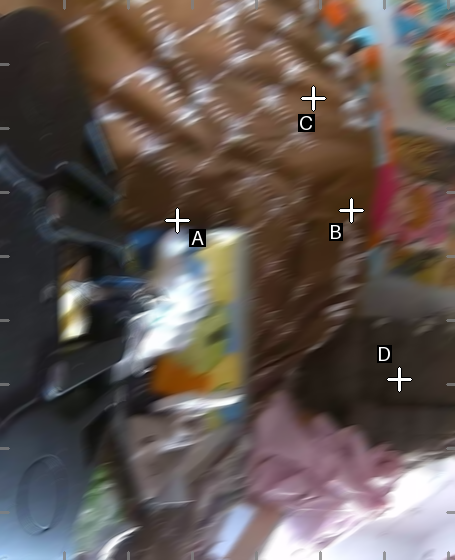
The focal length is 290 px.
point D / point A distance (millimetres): 724
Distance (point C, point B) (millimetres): 235
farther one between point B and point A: point B
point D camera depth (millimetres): 671
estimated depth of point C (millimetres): 376
